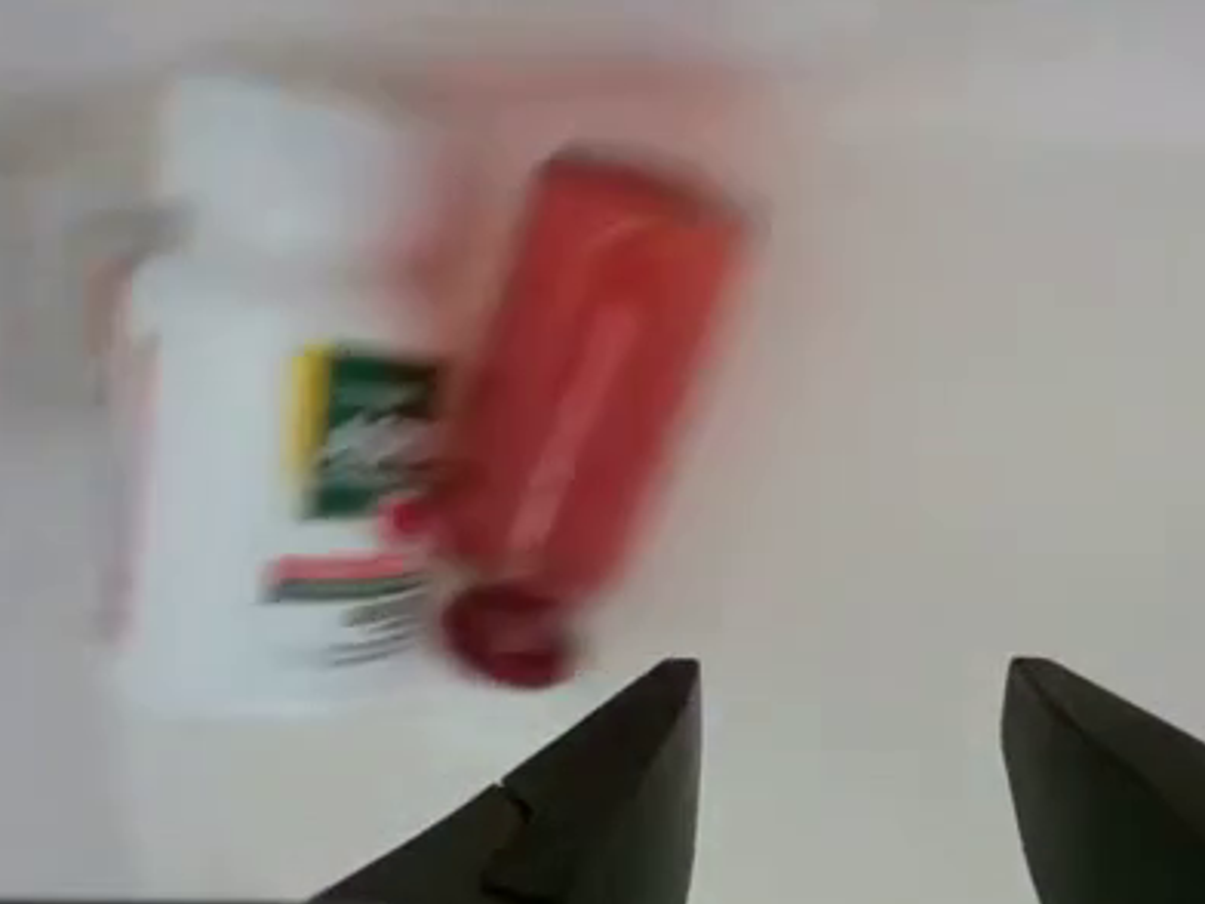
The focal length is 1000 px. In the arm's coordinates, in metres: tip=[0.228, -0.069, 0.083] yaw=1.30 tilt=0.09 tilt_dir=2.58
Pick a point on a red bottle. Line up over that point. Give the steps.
Red bottle: pixel (576, 379)
Spot straight below the gripper: (772, 500)
Offset right in the image ~ -0.036 m
Offset up in the image ~ 0.026 m
Image right, in the arm's axes = (cos(yaw), sin(yaw)) = (cos(1.30), sin(1.30)) = (0.267, 0.964)
Image up, in the arm's axes = (-sin(yaw), cos(yaw)) = (-0.964, 0.267)
Move = offset right * image right + offset up * image up = -0.036 * (0.267, 0.964) + 0.026 * (-0.964, 0.267) = (-0.035, -0.028) m
Goal = tip + move = (0.228, -0.069) + (-0.035, -0.028) = (0.193, -0.097) m
Length of the move = sqrt((-0.035)**2 + (-0.028)**2) = 0.045 m
Lined up before the move (within 0.02 m)? 0.045 >= 0.02, so no
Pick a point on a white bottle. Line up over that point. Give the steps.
White bottle: pixel (244, 422)
Spot straight below the gripper: (772, 500)
Offset right in the image ~ -0.093 m
Offset up in the image ~ 0.020 m
Image right, in the arm's axes = (cos(yaw), sin(yaw)) = (cos(1.30), sin(1.30)) = (0.267, 0.964)
Image up, in the arm's axes = (-sin(yaw), cos(yaw)) = (-0.964, 0.267)
Move = offset right * image right + offset up * image up = -0.093 * (0.267, 0.964) + 0.020 * (-0.964, 0.267) = (-0.044, -0.084) m
Goal = tip + move = (0.228, -0.069) + (-0.044, -0.084) = (0.184, -0.153) m
Length of the move = sqrt((-0.044)**2 + (-0.084)**2) = 0.095 m
Lined up before the move (within 0.02 m)? 0.095 >= 0.02, so no
